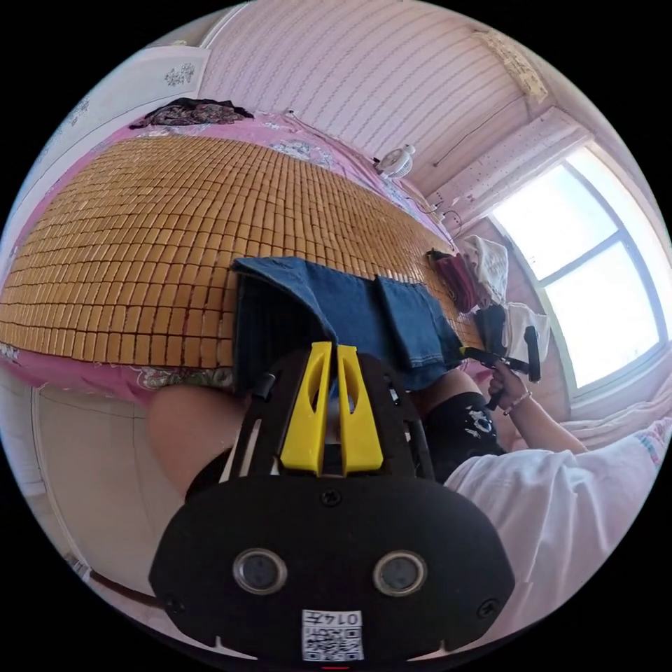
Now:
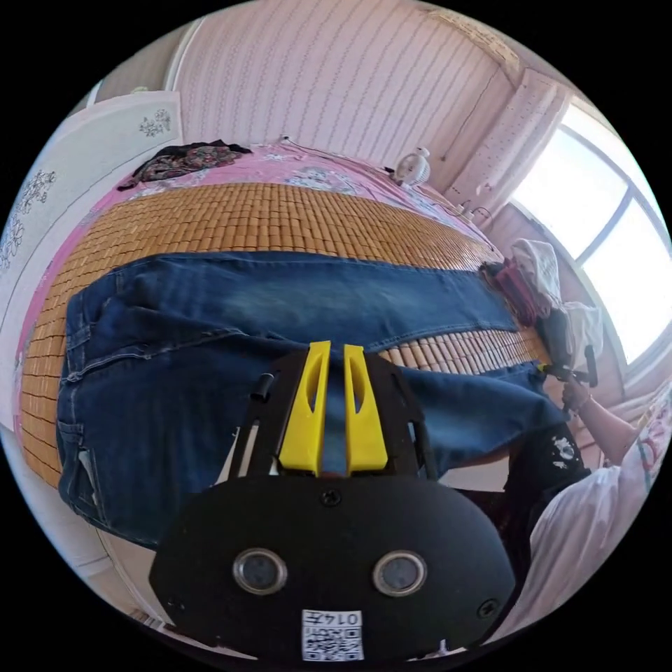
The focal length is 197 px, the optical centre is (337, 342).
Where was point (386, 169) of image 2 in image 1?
[374, 159]
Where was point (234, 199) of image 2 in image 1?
[221, 151]
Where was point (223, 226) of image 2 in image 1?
[205, 167]
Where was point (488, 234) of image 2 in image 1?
[456, 238]
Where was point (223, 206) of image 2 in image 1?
[210, 154]
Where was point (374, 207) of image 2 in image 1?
[340, 181]
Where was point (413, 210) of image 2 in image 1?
[379, 193]
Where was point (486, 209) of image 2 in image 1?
[460, 216]
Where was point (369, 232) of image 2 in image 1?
[322, 195]
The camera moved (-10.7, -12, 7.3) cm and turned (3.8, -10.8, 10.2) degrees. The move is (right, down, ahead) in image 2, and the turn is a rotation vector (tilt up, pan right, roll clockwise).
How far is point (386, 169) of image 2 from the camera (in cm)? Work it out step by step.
Same point in image 1: (374, 159)
Lens distortion: too large to triangulate
Depth ≈ 109.3 cm
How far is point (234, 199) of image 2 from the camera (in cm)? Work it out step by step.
Same point in image 1: (221, 151)
Lens distortion: too large to triangulate
Depth ≈ 39.4 cm
